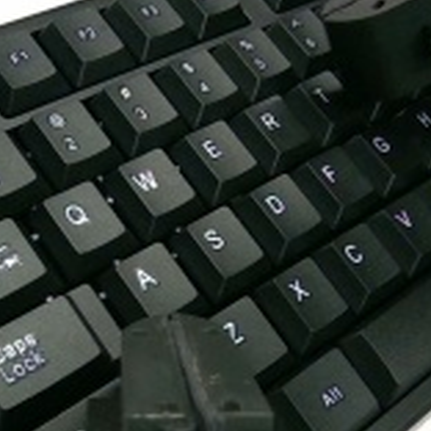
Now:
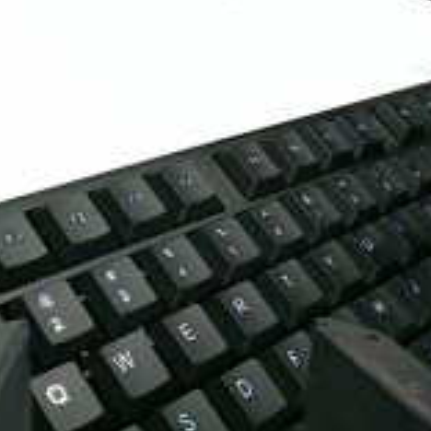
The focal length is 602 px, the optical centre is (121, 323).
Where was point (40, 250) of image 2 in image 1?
[48, 69]
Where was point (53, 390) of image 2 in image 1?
[71, 211]
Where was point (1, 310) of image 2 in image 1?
[12, 134]
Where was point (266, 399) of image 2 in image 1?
[299, 215]
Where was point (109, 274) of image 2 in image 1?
[123, 92]
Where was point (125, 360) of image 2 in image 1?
[146, 179]
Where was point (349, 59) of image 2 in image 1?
out of view
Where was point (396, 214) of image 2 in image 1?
out of view
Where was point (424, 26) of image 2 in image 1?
out of view
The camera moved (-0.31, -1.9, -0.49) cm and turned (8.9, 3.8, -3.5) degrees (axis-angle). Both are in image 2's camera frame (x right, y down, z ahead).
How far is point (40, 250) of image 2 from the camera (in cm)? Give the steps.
Match in image 1: (48, 69)
Lens distortion: small
With the camera's turn undone = (48, 69) rotated by (-8.9, -3.8, 3.5) degrees = (24, 166)
Parallax in y = 166 - 250 = -84 px
Pixels from centre = 166 - 323 = -157 px
Depth = (focal length * move down - pixels from centre * move ahead) / parallax = (602 * (-1.9) - (-157) * (-0.49)) / (-84) = (-1143.8 - 76.93) / (-84) = -1220.73 / (-84) = 14.5 cm
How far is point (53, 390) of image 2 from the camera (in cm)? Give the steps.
Match in image 1: (71, 211)
Lens distortion: small
With the camera's turn undone = (71, 211) rotated by (-8.9, -3.8, 3.5) degrees = (36, 301)
Parallax in y = 301 - 390 = -89 px
Pixels from centre = 301 - 323 = -22 px
Depth = (focal length * move down - pixels from centre * move ahead) / parallax = (602 * (-1.9) - (-22) * (-0.49)) / (-89) = (-1143.8 - 10.78) / (-89) = -1154.58 / (-89) = 13.0 cm
